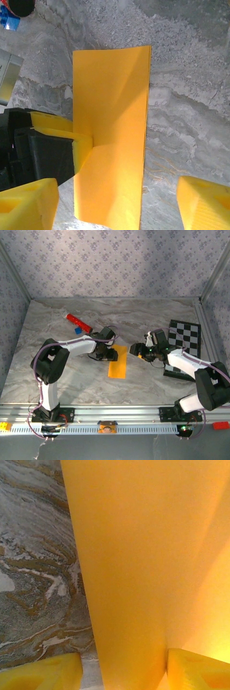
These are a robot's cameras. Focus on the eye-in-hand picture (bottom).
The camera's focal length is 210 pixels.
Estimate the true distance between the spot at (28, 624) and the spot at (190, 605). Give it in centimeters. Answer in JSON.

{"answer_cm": 7.1}

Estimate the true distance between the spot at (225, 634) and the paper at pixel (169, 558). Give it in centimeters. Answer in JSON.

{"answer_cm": 5.7}

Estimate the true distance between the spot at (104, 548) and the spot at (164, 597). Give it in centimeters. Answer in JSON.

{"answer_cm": 3.5}

